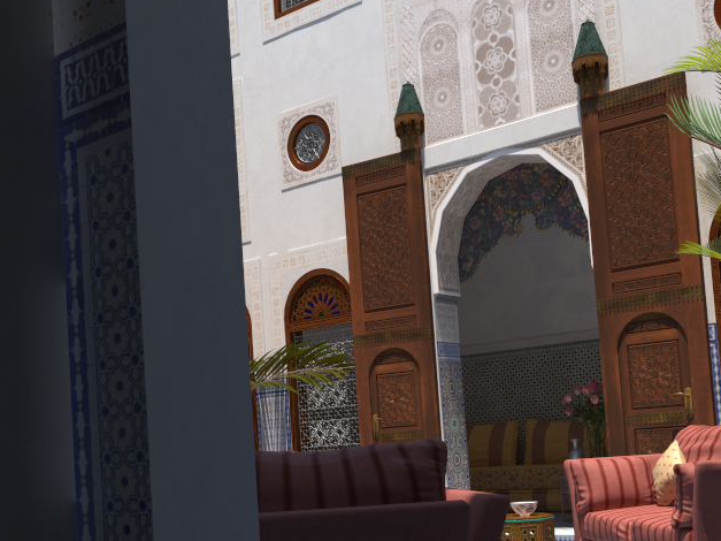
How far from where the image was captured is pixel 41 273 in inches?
49.1

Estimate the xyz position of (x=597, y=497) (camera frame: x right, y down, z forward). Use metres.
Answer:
(1.06, 1.01, 4.50)

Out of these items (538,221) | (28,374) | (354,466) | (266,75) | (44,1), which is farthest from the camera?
(266,75)

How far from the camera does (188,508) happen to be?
96 cm

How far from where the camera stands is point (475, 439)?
27.8 ft

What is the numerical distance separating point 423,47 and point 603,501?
333 cm

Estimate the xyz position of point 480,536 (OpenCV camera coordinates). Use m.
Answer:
(0.25, 0.55, 2.07)

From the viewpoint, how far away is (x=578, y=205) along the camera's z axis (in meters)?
6.23

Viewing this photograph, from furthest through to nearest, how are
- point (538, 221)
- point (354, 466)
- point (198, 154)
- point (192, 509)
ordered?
point (538, 221)
point (354, 466)
point (198, 154)
point (192, 509)

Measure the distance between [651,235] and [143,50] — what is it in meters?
4.89

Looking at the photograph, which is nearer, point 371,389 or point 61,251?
point 61,251

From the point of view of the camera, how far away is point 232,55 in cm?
771

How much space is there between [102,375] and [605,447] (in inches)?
232

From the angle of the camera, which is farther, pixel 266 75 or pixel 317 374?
pixel 266 75

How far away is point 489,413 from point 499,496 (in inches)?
264

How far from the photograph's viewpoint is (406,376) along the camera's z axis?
252 inches

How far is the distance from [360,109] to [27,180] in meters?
5.77

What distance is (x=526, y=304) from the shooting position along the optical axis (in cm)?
862

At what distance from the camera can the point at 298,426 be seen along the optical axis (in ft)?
23.1

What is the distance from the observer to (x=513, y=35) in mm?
6287

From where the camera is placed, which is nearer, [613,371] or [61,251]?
[61,251]

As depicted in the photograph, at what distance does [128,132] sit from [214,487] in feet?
1.53

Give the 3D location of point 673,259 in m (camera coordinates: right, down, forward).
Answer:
(1.64, -0.05, 5.50)
